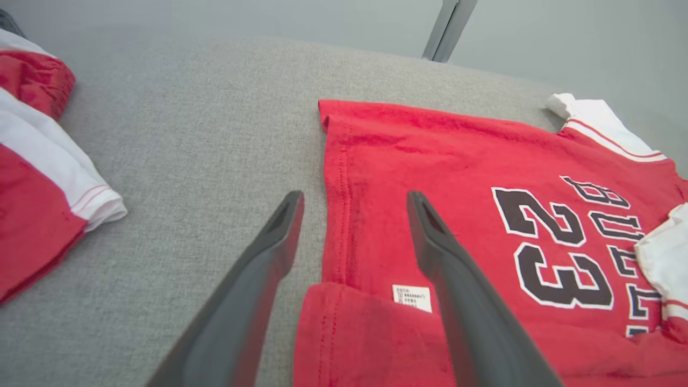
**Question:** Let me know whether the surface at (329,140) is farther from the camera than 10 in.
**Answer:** No

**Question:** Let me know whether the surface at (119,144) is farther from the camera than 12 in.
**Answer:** No

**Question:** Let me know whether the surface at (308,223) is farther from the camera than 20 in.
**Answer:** No

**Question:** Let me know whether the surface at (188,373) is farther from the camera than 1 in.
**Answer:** Yes

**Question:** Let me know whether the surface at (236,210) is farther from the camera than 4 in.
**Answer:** Yes

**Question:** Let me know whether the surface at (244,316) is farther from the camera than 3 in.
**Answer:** No

